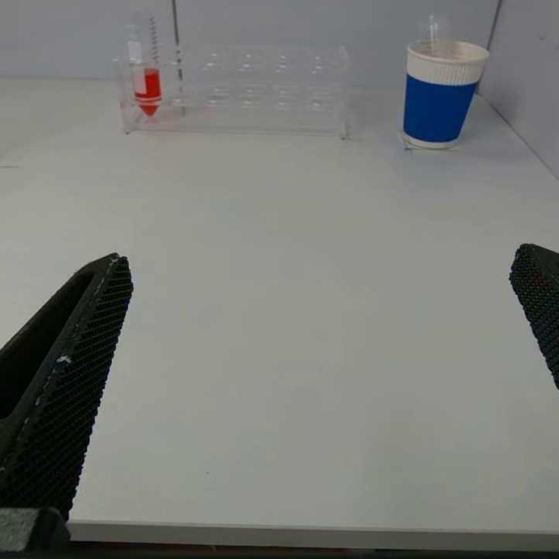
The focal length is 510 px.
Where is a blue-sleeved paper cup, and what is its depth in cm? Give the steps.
Location: (442, 76)
Endpoints: (441, 148), (448, 42)
Apparent size = sqrt((448 - 441)^2 + (148 - 42)^2) = 106 px
Physical size ≈ 10.7 cm
Distance from the camera = focal length * physical size / apparent size = 510 * 10.7 / 106 = 51.5 cm
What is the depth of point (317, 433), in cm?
25.3
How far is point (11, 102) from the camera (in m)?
0.598
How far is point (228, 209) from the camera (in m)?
0.419
